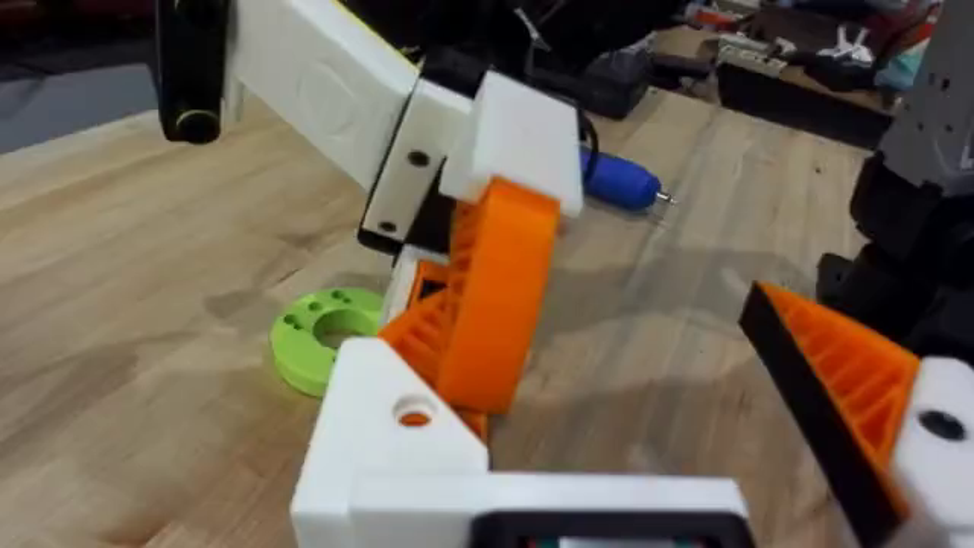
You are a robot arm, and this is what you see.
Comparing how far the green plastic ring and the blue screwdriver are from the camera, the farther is the blue screwdriver.
